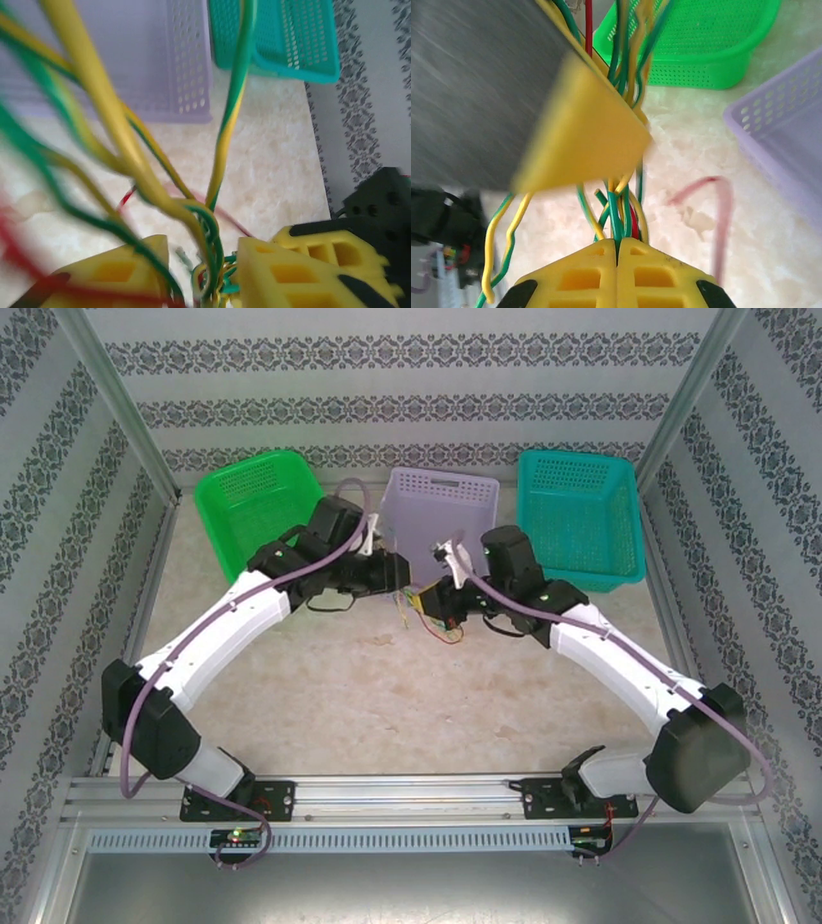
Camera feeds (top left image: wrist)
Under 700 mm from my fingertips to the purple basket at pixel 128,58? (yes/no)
Yes
